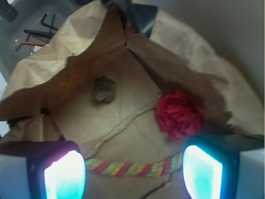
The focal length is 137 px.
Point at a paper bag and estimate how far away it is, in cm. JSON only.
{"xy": [124, 124], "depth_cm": 20.7}
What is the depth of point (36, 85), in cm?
9.1
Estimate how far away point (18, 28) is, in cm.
33.1
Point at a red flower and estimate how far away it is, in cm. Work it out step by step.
Position in the image: (180, 115)
Opposite edges: (170, 93), (188, 135)
Size in pixels = sqrt((188 - 170)^2 + (135 - 93)^2) = 46 px
Real size: about 5.7 cm
Depth = focal length * real size / size in pixels = 137 * 5.7 / 46 = 17.0 cm
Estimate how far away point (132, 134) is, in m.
0.21
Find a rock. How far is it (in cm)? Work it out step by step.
Position in the image: (104, 88)
Opposite edges: (93, 89), (115, 90)
Size in pixels = sqrt((115 - 93)^2 + (90 - 89)^2) = 22 px
Real size: about 3.1 cm
Depth = focal length * real size / size in pixels = 137 * 3.1 / 22 = 19.3 cm
